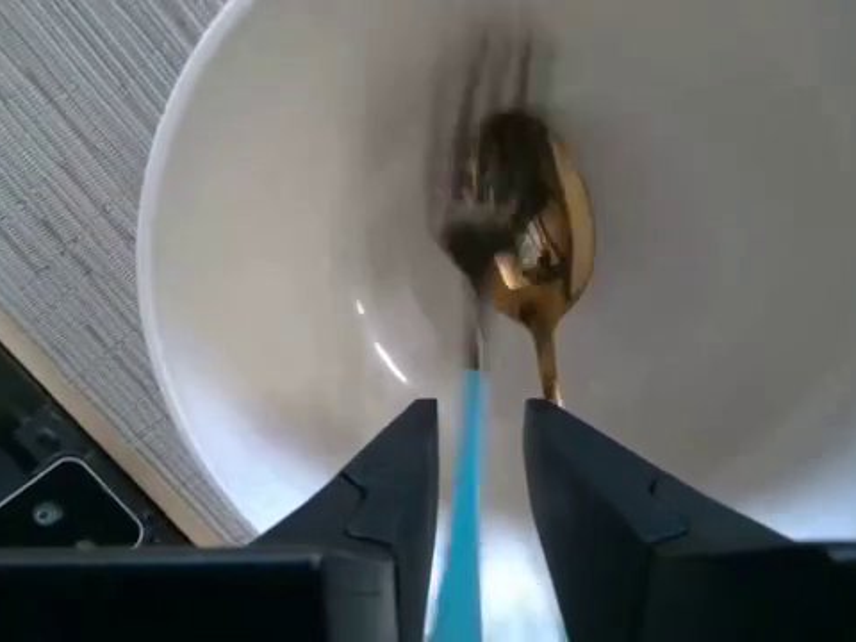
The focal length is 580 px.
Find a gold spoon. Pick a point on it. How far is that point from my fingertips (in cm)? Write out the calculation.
Where the fingertips would meet: at (487, 420), depth ≈ 10.9 cm
Gold spoon: at (523, 175), depth ≈ 14.5 cm
Forward = object depth − fingertip depth = 14.5 − 10.9 = 3.6 cm
Right of the fingertips ≈ 1.2 cm
Down from the fingertips ≈ -5.5 cm
Distance = √(forward² + right² + down²) = √(3.6² + 1.2² + (-5.5)²) = 6.7 cm
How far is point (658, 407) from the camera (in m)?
0.16
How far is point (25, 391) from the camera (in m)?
0.21
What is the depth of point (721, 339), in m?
0.15
